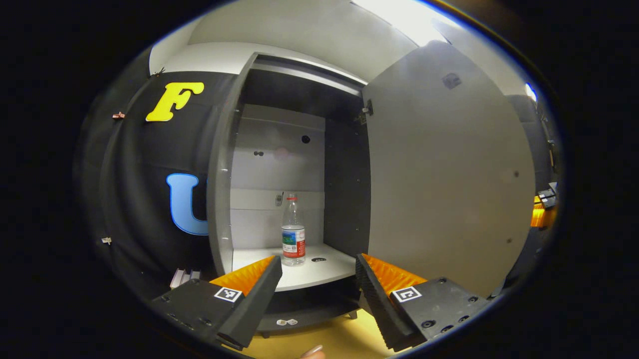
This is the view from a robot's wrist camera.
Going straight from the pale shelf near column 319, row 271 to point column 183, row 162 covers 28.9 in.
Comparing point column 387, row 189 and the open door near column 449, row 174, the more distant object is point column 387, row 189.
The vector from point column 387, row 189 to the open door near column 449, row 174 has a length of 6.3 in.
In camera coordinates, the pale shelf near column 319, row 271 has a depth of 13.9 in.
